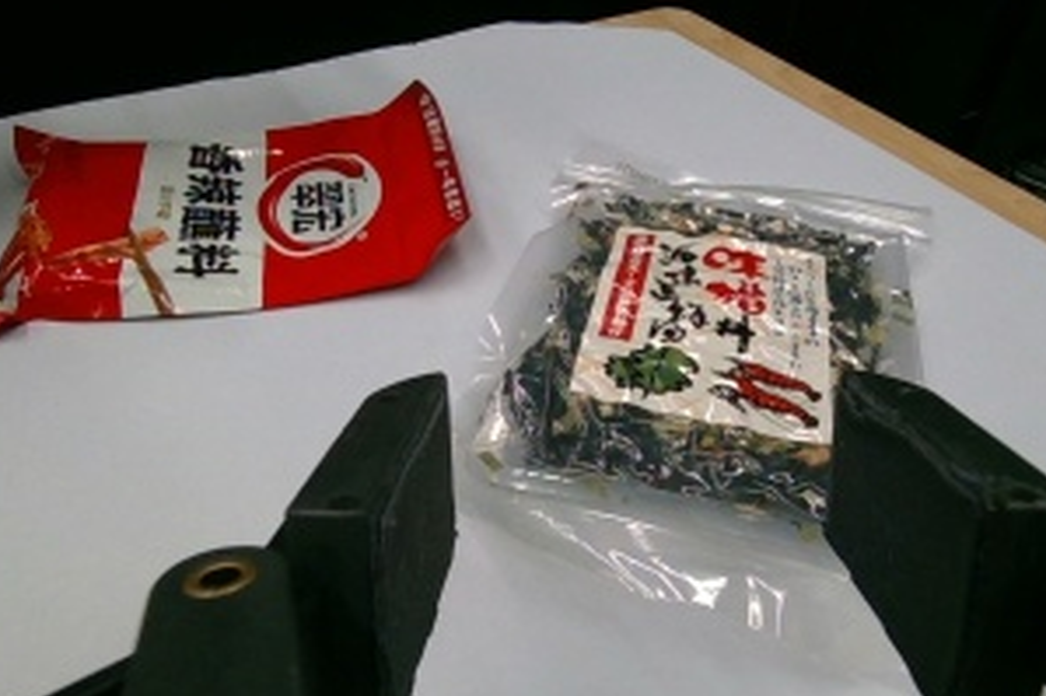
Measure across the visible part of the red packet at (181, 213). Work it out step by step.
True size ~ 19.7 cm
Edge pixels: (16, 231), (458, 184)
Size in the image = sqrt((458 - 16)**2 + (231 - 184)**2) = 444 px
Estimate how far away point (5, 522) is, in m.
0.256
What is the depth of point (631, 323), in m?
0.314
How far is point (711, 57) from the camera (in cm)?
55.0
